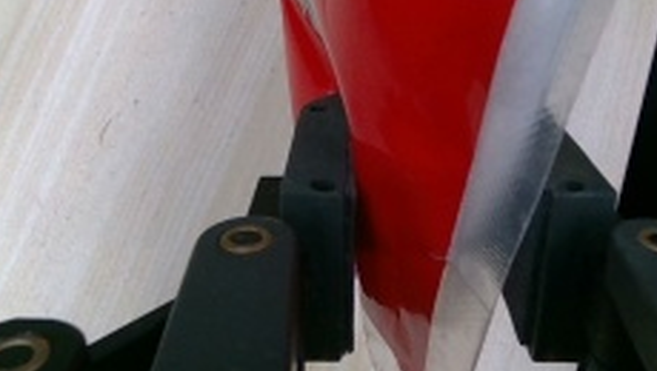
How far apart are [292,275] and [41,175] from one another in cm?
17.4

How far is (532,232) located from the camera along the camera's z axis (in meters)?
0.08

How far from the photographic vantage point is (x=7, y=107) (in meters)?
0.22

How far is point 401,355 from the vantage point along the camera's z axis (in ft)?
0.31

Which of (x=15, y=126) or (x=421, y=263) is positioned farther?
(x=15, y=126)

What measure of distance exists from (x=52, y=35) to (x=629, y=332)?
0.22 m

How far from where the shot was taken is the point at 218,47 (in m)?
0.23

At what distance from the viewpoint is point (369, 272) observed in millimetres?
92

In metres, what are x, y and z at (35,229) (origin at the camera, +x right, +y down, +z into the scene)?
(-0.097, 0.014, 0.215)

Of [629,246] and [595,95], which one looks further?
[595,95]

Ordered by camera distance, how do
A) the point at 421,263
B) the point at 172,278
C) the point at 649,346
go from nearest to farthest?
the point at 649,346
the point at 421,263
the point at 172,278

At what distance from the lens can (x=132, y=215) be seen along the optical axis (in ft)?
0.71

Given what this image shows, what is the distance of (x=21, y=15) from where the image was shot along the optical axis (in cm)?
23.0

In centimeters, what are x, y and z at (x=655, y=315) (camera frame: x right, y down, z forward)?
(3.4, 1.3, 6.2)

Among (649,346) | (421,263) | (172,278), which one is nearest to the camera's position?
(649,346)

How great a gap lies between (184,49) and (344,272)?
0.16m

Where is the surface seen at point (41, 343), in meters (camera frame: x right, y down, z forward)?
(-0.028, 0.015, 0.064)

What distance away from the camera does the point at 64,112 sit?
0.22 m

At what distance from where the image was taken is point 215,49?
0.23 meters

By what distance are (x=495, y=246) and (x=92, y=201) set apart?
171 millimetres

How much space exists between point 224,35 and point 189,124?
36mm

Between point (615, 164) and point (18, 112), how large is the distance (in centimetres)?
21.4
